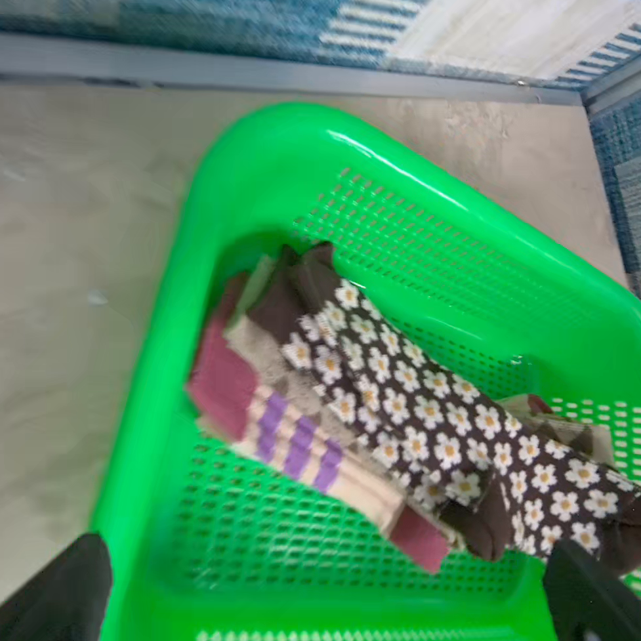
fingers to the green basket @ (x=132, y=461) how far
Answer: 0.106m.
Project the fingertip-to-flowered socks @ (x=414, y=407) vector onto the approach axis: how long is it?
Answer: 0.141m.
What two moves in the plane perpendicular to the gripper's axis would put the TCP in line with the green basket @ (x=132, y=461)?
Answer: 0.079m to the left / 0.034m down.
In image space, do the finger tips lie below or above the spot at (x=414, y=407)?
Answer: Below.
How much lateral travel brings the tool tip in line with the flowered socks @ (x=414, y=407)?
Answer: 0.041m to the right.
